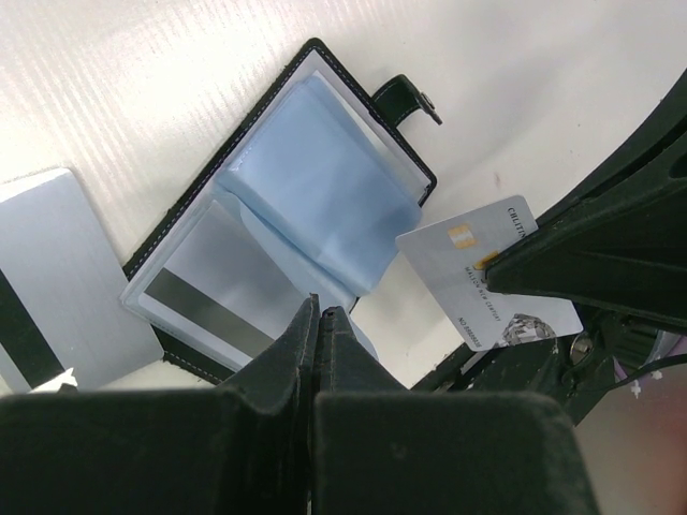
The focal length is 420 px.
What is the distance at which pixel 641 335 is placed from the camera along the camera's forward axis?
40.4cm

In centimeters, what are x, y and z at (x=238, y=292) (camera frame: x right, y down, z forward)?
(-4.9, 1.4, 19.2)

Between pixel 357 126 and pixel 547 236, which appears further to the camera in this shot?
pixel 357 126

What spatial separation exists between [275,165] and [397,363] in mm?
140

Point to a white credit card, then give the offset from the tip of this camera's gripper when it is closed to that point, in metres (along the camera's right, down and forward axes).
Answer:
(482, 283), offset (0.065, -0.010, 0.032)

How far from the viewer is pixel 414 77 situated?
228 mm

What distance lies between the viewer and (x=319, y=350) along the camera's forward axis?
10.0 cm

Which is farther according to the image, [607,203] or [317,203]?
[317,203]

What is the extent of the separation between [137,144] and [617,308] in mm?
196

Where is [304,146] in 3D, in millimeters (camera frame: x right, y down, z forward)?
(-19, -53, 191)

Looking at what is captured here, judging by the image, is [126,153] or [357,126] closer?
[126,153]

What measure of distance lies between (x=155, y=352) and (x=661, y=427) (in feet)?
1.750

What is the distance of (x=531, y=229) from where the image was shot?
0.517 ft

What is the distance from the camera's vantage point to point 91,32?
0.154 meters

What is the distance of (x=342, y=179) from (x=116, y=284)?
0.360 ft

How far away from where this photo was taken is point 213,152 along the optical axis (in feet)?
0.600

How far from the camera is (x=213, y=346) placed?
0.628 ft

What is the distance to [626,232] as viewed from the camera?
139 millimetres
